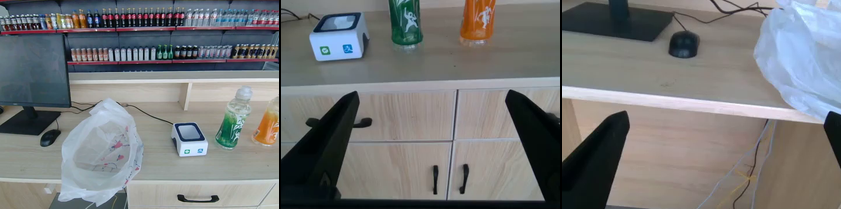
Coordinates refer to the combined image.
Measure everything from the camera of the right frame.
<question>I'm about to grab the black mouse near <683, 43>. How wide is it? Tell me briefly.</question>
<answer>Close to 47 mm.</answer>
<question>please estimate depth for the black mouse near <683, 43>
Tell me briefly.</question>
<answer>Roughly 412 mm.</answer>
